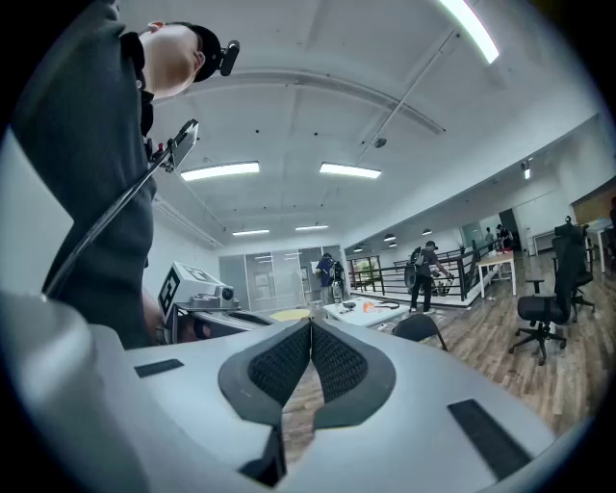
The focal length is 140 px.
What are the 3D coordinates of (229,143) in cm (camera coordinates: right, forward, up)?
(-148.4, 214.1, 186.9)

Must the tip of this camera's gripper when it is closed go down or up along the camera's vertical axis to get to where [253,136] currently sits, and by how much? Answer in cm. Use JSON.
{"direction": "up", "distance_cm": 200.1}

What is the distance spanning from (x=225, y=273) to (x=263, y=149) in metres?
4.647

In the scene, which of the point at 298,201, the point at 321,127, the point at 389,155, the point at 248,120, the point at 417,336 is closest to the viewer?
the point at 417,336

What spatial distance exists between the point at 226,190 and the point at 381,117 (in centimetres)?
390.0

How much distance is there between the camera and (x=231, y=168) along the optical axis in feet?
5.873

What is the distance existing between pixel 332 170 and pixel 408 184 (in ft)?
7.377

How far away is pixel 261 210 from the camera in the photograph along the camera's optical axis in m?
4.868

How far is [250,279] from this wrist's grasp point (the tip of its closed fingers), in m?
5.824

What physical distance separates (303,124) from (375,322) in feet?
9.837

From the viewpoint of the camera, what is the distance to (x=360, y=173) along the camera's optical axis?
2381 mm

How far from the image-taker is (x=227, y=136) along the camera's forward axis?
6.484 feet

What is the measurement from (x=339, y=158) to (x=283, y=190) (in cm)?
177.4

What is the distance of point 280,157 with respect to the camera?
9.121 feet

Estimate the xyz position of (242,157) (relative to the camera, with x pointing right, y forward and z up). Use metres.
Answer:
(-1.393, 2.534, 1.801)

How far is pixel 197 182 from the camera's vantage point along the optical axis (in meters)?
2.851

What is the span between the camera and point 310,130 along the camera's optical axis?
222.8 cm

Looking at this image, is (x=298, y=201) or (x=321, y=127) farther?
(x=298, y=201)

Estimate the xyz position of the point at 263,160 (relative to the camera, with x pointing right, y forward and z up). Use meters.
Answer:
(-1.008, 2.757, 1.823)

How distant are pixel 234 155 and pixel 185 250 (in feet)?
9.838

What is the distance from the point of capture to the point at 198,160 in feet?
7.387

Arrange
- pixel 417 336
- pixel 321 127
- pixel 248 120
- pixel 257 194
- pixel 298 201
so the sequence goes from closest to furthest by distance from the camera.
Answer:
pixel 417 336
pixel 248 120
pixel 321 127
pixel 257 194
pixel 298 201

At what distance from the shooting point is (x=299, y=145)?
8.395 feet

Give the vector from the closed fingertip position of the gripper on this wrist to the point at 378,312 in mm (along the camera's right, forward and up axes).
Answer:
(655, 1141, -580)

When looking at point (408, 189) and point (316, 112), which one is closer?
point (316, 112)

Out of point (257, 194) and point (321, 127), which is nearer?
point (321, 127)

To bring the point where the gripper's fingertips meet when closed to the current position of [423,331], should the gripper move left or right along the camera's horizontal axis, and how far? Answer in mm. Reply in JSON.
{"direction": "right", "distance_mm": 818}
